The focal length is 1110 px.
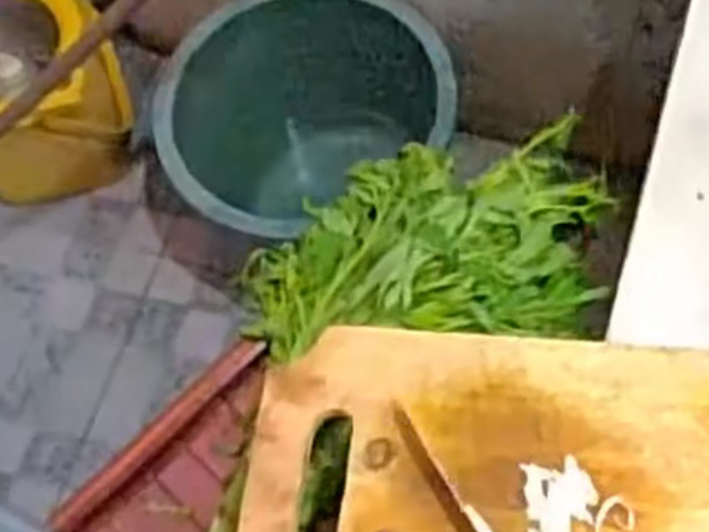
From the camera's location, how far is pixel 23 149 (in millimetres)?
1581

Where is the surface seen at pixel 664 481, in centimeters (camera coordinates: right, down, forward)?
(16.4, 11.3, 57.9)

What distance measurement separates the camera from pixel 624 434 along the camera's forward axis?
58.9 cm

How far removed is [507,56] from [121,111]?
0.596 m

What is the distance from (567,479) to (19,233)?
1.193 metres

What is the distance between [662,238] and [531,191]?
0.109 m

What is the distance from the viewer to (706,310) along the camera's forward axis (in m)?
0.742

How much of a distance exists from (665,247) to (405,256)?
0.599 feet

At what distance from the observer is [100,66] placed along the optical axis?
1.558 m

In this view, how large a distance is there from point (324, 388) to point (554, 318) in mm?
219

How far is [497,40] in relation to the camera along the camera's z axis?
4.149ft

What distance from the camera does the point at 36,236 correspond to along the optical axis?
1.621 meters

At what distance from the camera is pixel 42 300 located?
1.618 m

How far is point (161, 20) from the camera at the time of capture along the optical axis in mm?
1560

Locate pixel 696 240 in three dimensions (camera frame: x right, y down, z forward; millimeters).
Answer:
(242, -18, 763)

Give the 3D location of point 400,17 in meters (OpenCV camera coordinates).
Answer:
(0.055, -0.290, 1.289)

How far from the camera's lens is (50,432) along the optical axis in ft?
4.984
